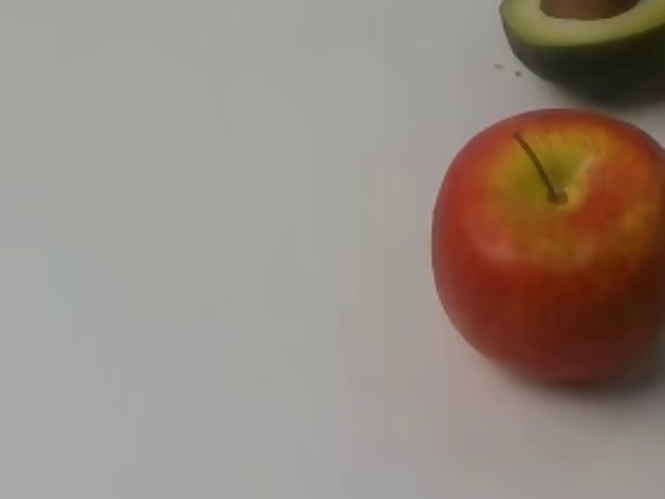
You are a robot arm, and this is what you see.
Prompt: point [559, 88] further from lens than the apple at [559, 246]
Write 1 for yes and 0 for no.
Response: 1

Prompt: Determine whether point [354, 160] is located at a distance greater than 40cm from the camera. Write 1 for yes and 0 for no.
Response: 1

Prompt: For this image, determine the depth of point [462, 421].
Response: about 44.1cm

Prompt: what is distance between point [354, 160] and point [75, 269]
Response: about 10.9cm

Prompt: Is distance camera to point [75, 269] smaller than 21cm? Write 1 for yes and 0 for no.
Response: 0

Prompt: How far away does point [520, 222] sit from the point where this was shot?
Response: about 40.5cm

